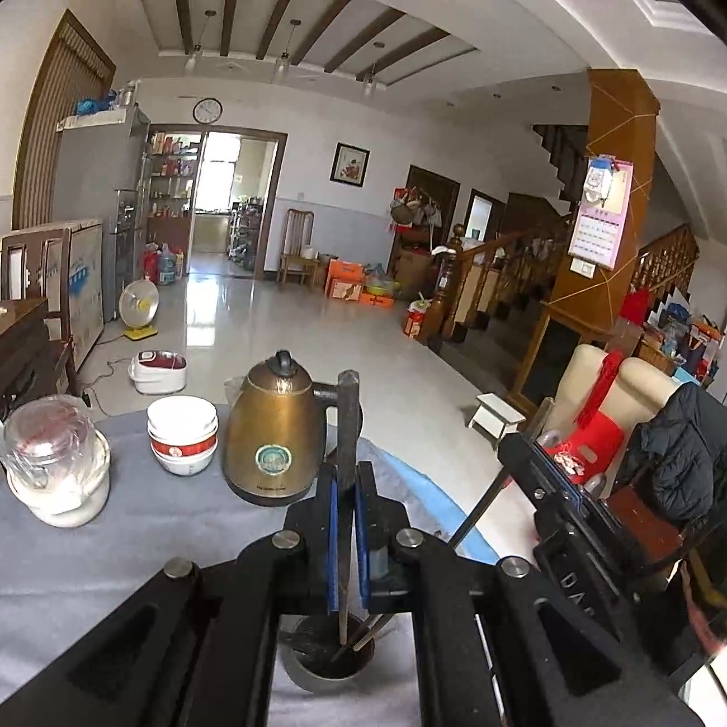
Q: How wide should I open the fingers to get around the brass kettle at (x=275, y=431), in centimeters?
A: 15.3 cm.
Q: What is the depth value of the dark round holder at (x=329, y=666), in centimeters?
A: 24.2 cm.
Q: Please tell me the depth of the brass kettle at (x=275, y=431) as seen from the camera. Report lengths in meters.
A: 0.473 m.
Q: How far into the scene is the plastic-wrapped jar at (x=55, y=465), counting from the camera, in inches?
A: 12.5 in.
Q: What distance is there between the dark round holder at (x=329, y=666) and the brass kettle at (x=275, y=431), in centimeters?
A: 31.4 cm.
